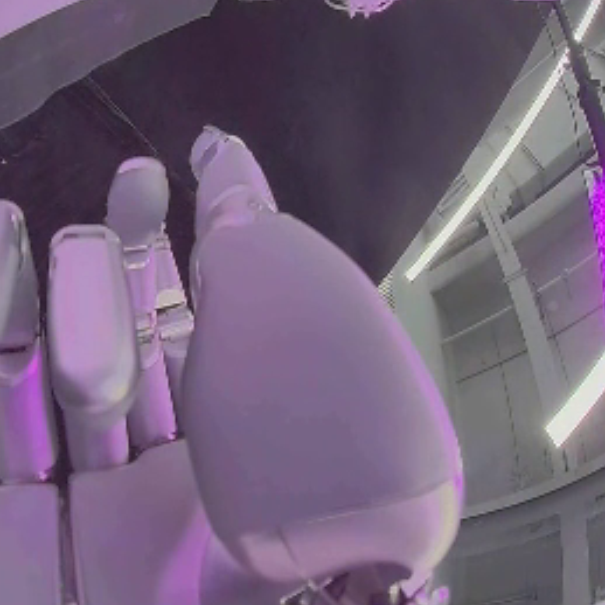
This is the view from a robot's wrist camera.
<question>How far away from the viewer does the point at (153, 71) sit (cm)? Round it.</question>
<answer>It's roughly 86 cm from the lens.</answer>
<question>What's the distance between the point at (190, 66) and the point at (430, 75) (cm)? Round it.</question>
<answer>Somewhere around 92 cm.</answer>
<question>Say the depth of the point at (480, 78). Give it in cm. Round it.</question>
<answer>It's about 112 cm away.</answer>
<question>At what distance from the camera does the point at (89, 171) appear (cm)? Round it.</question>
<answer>Its depth is about 74 cm.</answer>
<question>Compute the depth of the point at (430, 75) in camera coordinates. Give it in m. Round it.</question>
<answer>It's 1.09 m away.</answer>
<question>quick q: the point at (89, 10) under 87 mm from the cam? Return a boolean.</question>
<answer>false</answer>
